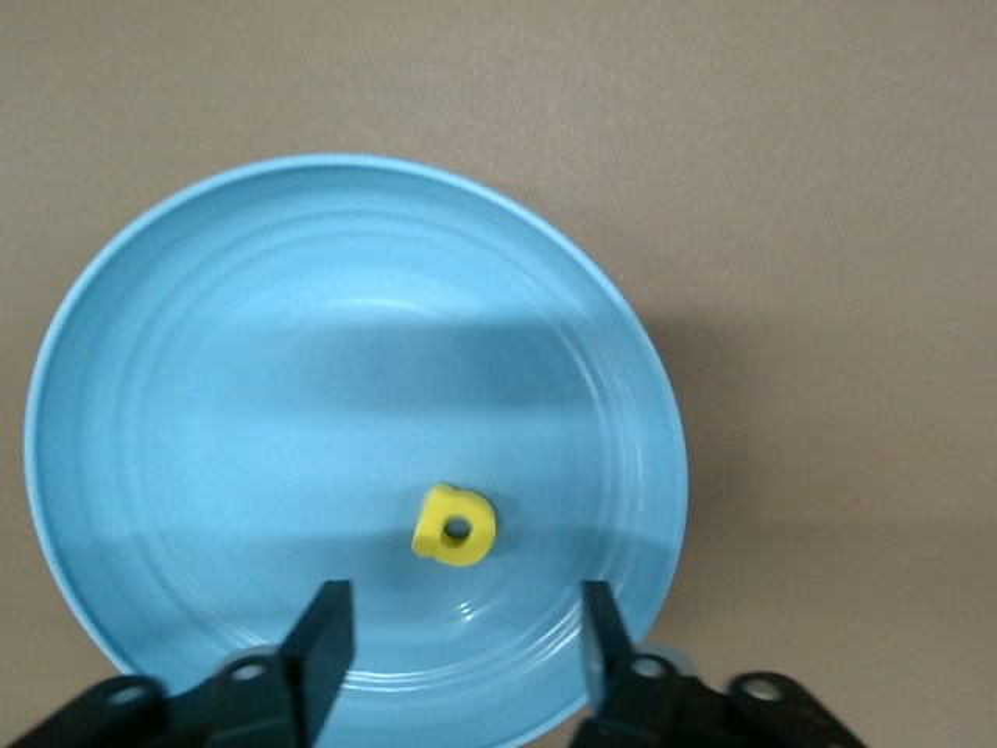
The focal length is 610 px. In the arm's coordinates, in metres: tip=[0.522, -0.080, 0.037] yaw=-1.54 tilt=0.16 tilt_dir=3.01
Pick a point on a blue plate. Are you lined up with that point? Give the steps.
Blue plate: at (317, 338)
Going straight down, the gripper lands at: (473, 553)
Offset right in the picture ≈ -0.048 m
Offset up in the picture ≈ 0.069 m
Picture right, in the arm's axes = (cos(yaw), sin(yaw)) = (cos(-1.54), sin(-1.54)) = (0.031, -1.000)
Picture up, in the arm's axes = (-sin(yaw), cos(yaw)) = (1.000, 0.031)
Move = offset right * picture right + offset up * picture up = -0.048 * (0.031, -1.000) + 0.069 * (1.000, 0.031) = (0.068, 0.050) m
Goal = tip + move = (0.522, -0.080) + (0.068, 0.050) = (0.590, -0.030) m
Distance to move = sqrt(0.068^2 + 0.050^2) = 0.084 m
Lined up (within 0.02 m)? 0.084 >= 0.02, so no
